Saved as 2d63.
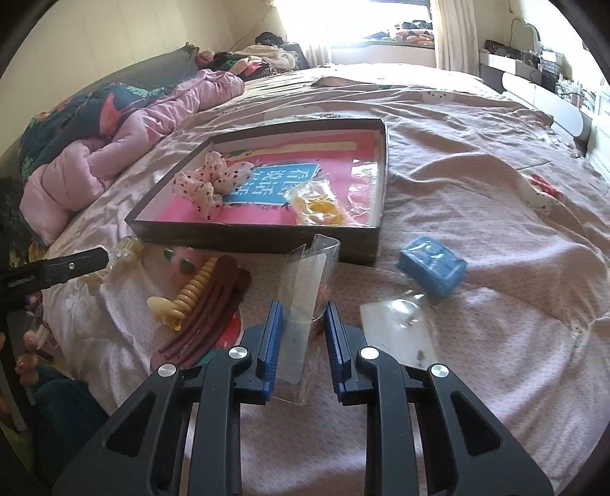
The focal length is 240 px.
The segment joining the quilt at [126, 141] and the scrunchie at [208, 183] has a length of 66.6 cm.
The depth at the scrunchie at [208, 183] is 24.8 cm.
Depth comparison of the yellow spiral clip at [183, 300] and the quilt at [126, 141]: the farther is the quilt.
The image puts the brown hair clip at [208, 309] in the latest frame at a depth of 16.1 cm.
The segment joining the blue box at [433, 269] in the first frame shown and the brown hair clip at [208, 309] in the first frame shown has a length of 15.7 cm.
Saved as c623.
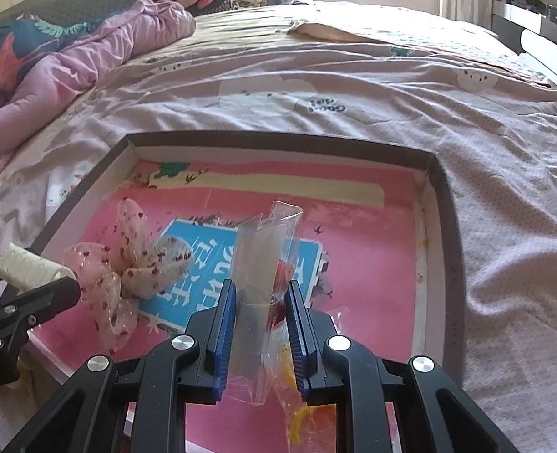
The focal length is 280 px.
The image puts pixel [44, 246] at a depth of 17.9 cm.
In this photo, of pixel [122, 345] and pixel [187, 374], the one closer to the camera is pixel [187, 374].
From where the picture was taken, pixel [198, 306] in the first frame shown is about 16.4 cm away.
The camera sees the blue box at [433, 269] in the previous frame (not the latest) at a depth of 12.8 cm.
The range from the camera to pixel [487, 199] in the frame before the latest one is 18.2 cm.
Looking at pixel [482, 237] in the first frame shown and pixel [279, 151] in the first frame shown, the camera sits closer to pixel [482, 237] in the first frame shown.
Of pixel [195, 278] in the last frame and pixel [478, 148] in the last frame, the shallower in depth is pixel [195, 278] in the last frame.
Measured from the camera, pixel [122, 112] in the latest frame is 38.8 cm away.
